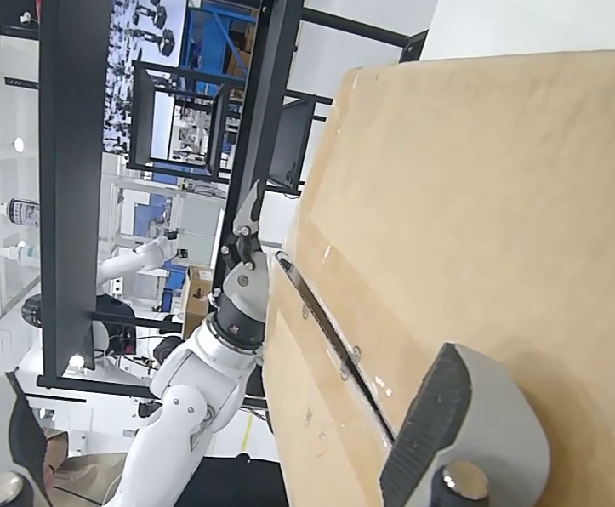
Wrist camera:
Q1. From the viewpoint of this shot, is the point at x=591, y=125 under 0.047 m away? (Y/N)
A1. N

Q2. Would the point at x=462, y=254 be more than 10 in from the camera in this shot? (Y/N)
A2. N

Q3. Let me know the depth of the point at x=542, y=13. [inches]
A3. Maybe 14.6 in.

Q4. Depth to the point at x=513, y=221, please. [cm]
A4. Roughly 11.8 cm from the viewpoint.

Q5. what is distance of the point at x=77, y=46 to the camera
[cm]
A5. The depth is 65.5 cm.

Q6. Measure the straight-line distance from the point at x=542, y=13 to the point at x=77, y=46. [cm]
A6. It's about 62.9 cm.

